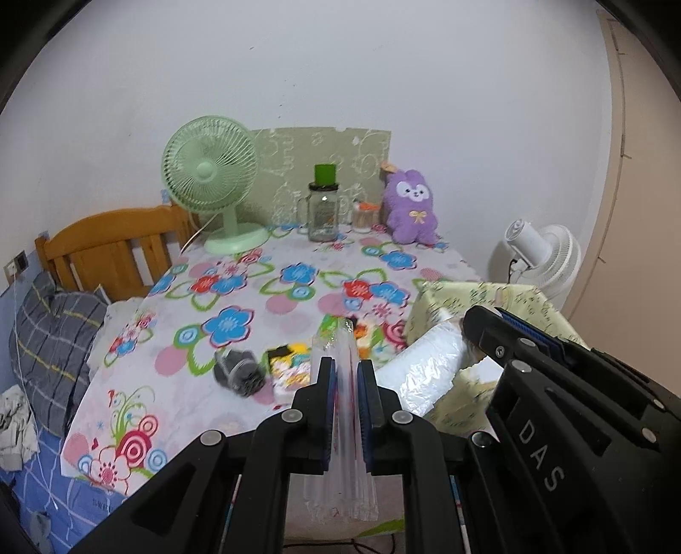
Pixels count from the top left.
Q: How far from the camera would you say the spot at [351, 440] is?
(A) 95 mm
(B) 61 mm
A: A
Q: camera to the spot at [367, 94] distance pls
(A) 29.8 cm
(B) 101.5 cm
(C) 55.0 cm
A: C
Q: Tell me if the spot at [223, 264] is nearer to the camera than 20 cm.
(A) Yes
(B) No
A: B
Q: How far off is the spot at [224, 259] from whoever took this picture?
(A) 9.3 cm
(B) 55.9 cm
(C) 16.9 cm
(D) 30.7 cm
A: B
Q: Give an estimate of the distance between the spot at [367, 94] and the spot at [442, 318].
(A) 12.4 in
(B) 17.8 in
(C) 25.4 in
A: C
